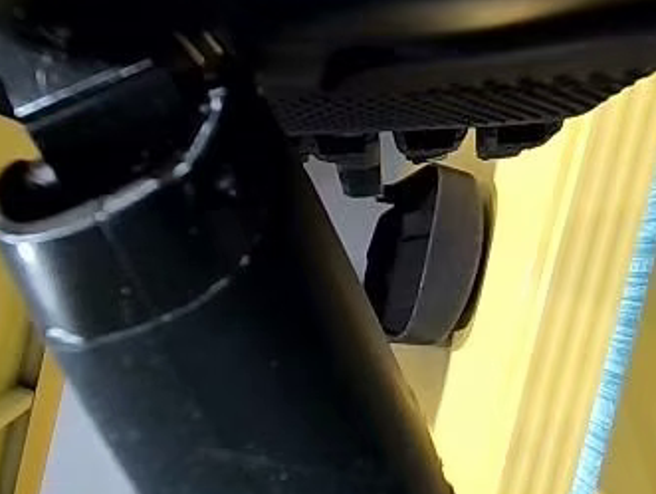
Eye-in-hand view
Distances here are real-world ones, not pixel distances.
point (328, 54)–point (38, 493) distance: 79.0 centimetres
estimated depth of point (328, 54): 6.3 centimetres
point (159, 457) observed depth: 6.6 centimetres
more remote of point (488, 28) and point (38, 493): point (38, 493)
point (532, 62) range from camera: 6.5 centimetres
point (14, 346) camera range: 65.0 centimetres
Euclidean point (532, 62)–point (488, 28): 0.9 centimetres
